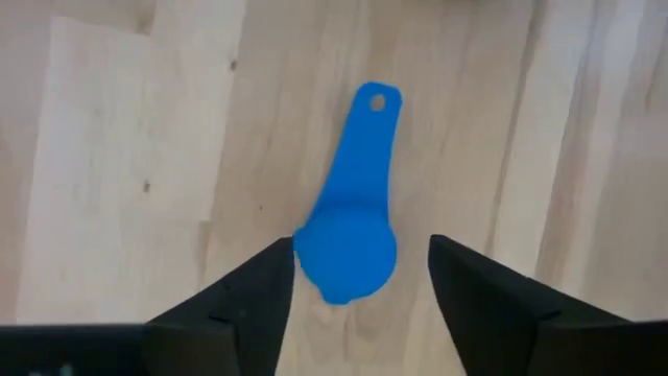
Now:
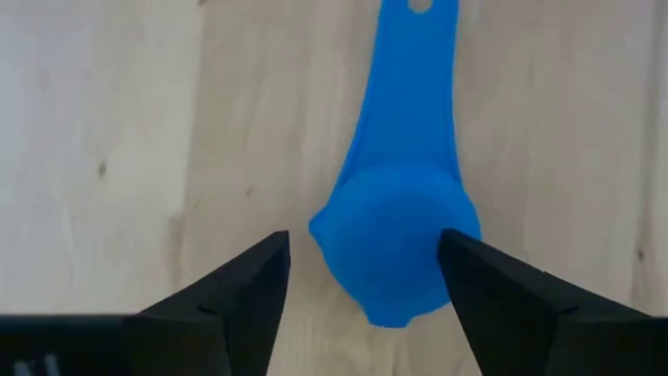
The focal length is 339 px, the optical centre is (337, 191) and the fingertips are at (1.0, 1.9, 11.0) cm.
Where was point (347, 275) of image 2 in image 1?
[315, 271]
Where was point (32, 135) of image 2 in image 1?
[91, 156]
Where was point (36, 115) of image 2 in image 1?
[94, 141]
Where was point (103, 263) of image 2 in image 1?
[146, 258]
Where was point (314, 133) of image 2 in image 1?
[306, 170]
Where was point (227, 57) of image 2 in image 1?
[248, 111]
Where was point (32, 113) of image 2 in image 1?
[91, 139]
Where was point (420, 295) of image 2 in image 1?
[360, 285]
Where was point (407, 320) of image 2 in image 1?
[348, 299]
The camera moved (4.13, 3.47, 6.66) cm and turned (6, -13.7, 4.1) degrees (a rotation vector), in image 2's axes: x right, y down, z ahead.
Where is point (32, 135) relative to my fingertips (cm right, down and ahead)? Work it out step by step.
Match in image 1: (91, 156)
Lens distortion: small
Corrected for the turn = (91, 156) rotated by (-6, 13.7, -4.1) degrees = (198, 207)
Disparity in x = 198 - 32 = 166 px
Pixels from centre = 198 - 337 = -139 px
Depth = (focal length · move right - pixels from centre · move ahead) / disparity = (339 · 4.13 - (-139) · 6.66) / 166 = (1400.07 - (-925.74)) / 166 = 2325.81 / 166 = 14.0 cm
Right of the camera = (x - centre x) · depth / focal length = (32 - 337) · 14.0 / 339 = -12.6 cm
Down from the camera = (y - centre y) · depth / focal length = (135 - 191) · 14.0 / 339 = -2.3 cm
From the fingertips = (right, down, depth) - fingertips = (-12.6, -2.3, 14.0) - (1.0, 1.9, 11.0) = (-13.6, -4.2, 3.0) cm
Between the fingers? no
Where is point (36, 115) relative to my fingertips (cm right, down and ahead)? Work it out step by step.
Match in image 1: (94, 141)
Lens distortion: small
Corrected for the turn = (94, 141) rotated by (-6, 13.7, -4.1) degrees = (200, 193)
Disparity in x = 200 - 36 = 164 px
Pixels from centre = 200 - 337 = -137 px
Depth = (focal length · move right - pixels from centre · move ahead) / disparity = (339 · 4.13 - (-137) · 6.66) / 164 = (1400.07 - (-912.42)) / 164 = 2312.49 / 164 = 14.1 cm
Right of the camera ≈ -12.7 cm
Down from the camera ≈ -3.2 cm
From the fingertips = (right, down, depth) - fingertips = (-12.7, -3.2, 14.1) - (1.0, 1.9, 11.0) = (-13.7, -5.1, 3.1) cm
Between the fingers? no
